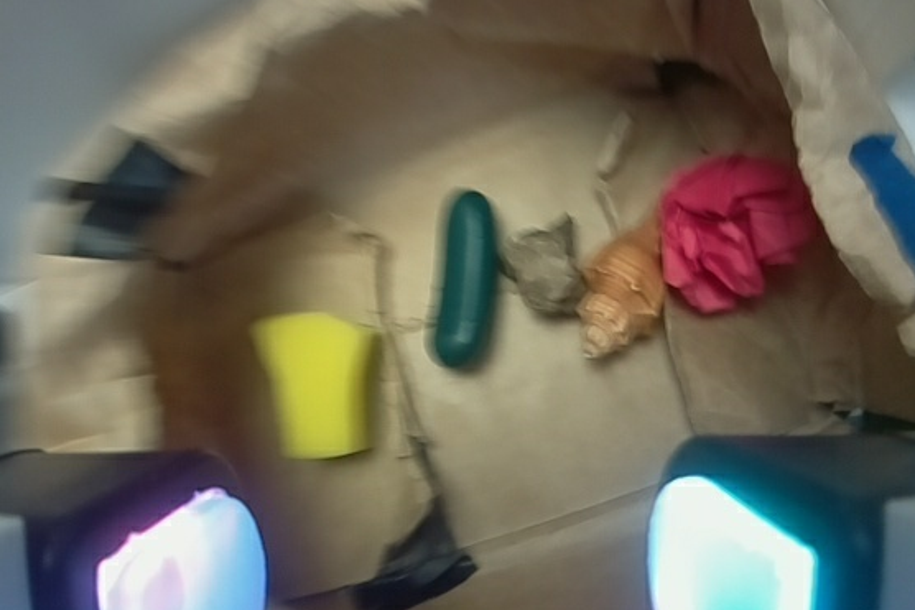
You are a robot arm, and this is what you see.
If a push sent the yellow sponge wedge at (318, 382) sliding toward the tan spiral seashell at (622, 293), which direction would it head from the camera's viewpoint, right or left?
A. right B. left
A
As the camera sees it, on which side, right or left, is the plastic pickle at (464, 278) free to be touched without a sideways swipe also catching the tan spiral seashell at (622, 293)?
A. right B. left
B
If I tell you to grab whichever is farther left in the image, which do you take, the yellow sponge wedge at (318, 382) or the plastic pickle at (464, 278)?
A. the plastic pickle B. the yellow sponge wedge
B
